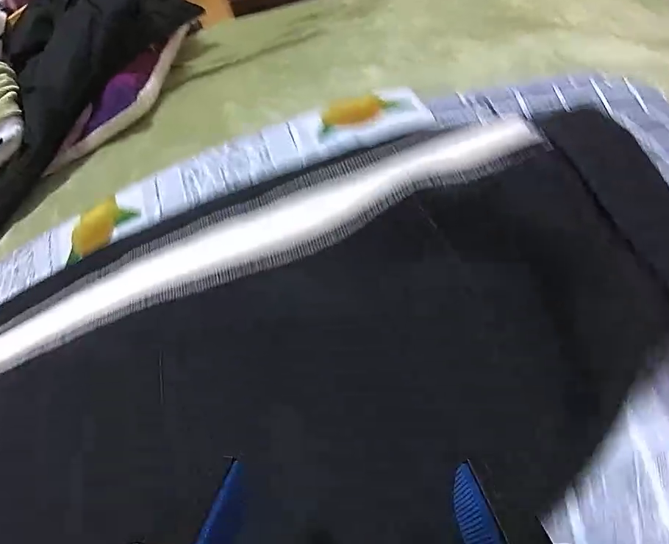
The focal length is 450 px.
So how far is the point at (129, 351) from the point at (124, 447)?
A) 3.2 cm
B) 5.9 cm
B
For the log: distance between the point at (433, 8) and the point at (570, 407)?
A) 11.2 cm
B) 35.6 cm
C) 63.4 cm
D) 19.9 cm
C
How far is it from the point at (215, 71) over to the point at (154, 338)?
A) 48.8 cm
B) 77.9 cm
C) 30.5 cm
A
